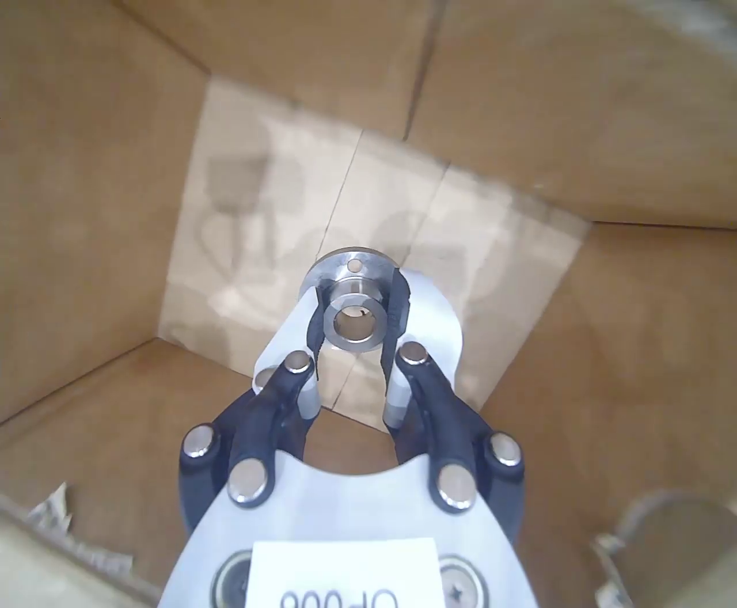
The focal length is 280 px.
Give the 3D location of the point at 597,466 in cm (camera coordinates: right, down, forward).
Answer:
(11.8, 8.1, 12.1)

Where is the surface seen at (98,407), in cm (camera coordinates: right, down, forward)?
(-16.0, 7.0, 16.8)

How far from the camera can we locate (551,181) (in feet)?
0.457

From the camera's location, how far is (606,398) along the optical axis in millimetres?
129

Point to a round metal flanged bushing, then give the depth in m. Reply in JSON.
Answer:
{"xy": [352, 274], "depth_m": 0.129}

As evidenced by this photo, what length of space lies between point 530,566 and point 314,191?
0.259 metres

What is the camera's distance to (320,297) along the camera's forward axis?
12.4 centimetres

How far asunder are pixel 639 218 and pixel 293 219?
214 mm

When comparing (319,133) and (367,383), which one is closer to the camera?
(319,133)

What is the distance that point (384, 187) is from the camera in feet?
0.632

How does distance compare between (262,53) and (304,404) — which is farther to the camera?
(262,53)

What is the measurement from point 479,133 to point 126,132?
19.3 cm

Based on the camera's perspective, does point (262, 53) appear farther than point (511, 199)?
No

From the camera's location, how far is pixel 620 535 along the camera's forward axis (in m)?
0.097

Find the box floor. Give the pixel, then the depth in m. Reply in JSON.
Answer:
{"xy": [288, 190], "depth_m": 0.202}

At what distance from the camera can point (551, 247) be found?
188 mm

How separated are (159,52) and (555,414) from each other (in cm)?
31.7

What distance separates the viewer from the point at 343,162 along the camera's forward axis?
0.191 meters

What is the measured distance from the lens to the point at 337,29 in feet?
0.289
